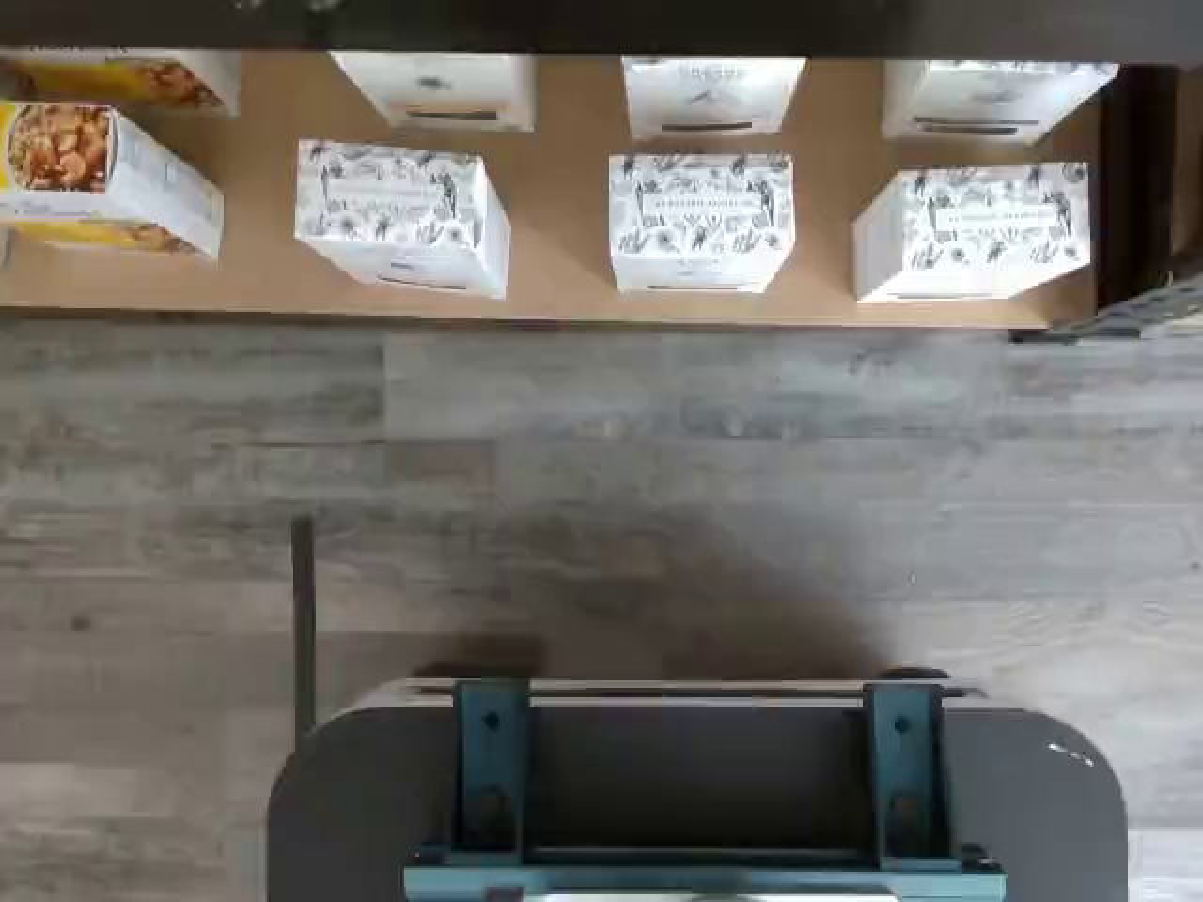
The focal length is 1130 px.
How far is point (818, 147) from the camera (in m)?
0.916
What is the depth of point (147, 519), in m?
0.998
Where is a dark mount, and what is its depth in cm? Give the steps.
Location: (696, 790)
Endpoints: (273, 785), (1119, 785)
Size in pixels = 1119 - 273 = 846 px
Real size: about 49.5 cm
Depth = focal length * real size / size in pixels = 1130 * 49.5 / 846 = 66.1 cm
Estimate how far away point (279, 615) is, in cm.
99.7
